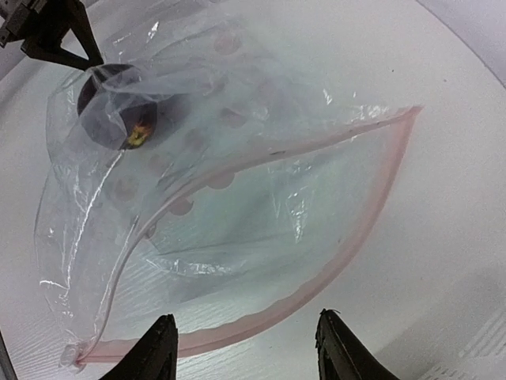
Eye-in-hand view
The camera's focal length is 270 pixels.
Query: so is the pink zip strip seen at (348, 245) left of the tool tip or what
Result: no
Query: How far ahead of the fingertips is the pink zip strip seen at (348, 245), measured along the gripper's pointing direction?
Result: 96 millimeters
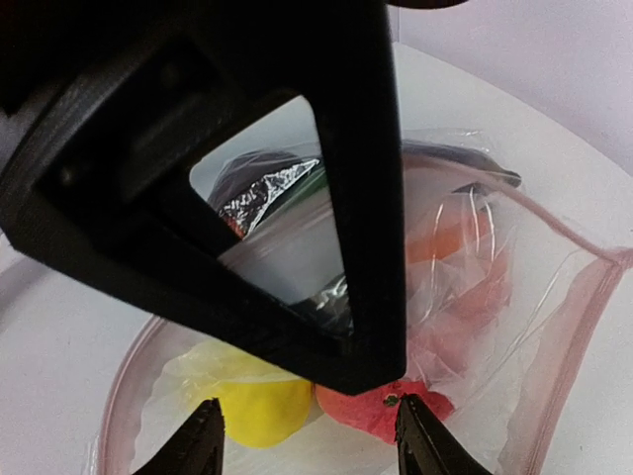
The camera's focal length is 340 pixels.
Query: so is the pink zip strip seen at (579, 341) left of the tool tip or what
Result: no
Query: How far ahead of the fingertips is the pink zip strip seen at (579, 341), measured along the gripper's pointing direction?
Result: 68 millimeters
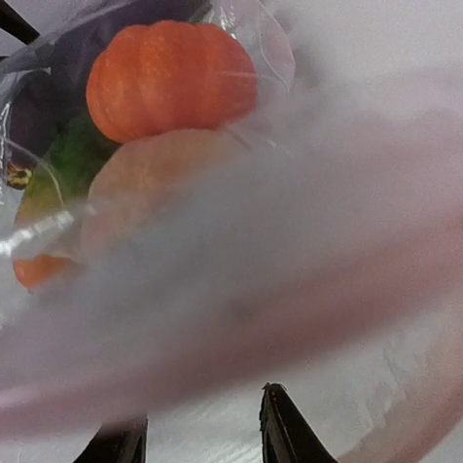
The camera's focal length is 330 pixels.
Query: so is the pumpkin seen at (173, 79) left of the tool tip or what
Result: yes
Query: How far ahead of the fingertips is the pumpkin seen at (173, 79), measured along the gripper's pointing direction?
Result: 102 millimeters
